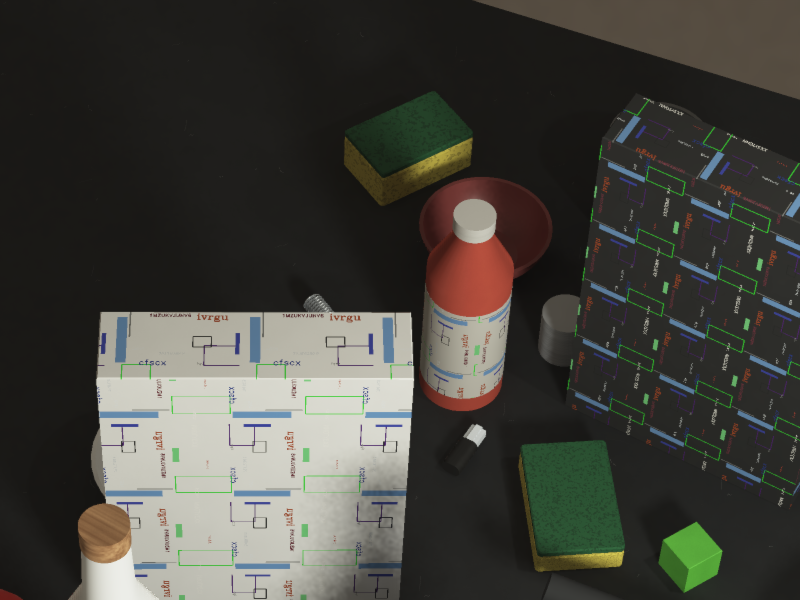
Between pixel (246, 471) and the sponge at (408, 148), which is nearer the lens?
Pixel (246, 471)
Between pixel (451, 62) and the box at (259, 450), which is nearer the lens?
The box at (259, 450)
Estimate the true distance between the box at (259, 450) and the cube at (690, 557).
Roughly 0.35m
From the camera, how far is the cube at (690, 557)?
Roughly 1.85m
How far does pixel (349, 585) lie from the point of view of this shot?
Roughly 1.79m
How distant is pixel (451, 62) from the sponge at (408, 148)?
Roughly 0.15m
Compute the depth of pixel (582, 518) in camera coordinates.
Roughly 1.87m
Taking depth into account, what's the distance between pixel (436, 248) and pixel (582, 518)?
Roughly 0.22m
